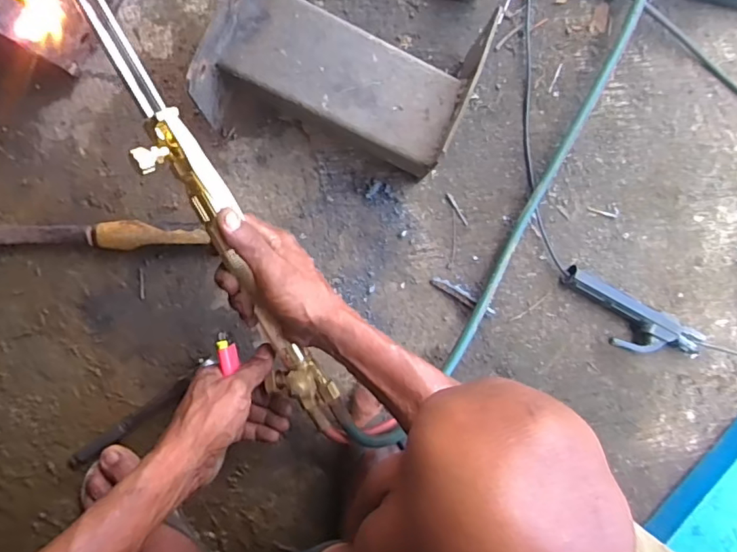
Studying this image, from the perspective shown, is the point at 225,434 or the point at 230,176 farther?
the point at 230,176

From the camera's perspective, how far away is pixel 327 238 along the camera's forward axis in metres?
0.60

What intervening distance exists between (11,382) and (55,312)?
0.09m

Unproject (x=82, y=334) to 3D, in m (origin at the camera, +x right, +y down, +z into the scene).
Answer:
(-0.314, 0.064, 0.598)

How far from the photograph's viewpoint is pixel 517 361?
1.996 feet

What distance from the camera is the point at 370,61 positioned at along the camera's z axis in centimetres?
50.7

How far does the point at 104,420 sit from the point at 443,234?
436mm

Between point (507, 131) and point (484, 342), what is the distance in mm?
253

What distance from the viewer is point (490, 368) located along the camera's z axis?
60.8 cm

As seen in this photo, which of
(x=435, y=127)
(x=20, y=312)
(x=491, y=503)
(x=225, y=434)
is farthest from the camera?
(x=20, y=312)

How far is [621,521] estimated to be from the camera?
0.722ft

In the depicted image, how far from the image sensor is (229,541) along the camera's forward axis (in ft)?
2.01

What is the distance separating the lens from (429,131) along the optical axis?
512 mm

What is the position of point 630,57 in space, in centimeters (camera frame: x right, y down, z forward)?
(31.9, -26.5, 60.8)

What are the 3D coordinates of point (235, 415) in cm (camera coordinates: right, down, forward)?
(-10.9, 11.5, 44.1)

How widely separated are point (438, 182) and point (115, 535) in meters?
0.45

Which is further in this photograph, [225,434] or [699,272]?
[699,272]

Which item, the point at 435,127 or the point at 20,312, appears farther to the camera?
the point at 20,312

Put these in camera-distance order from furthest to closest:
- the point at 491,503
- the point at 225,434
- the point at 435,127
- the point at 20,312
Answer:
the point at 20,312
the point at 435,127
the point at 225,434
the point at 491,503

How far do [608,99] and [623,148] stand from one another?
62 mm

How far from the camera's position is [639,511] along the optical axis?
0.61 metres

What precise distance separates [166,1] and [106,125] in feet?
0.50

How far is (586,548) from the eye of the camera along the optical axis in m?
0.20
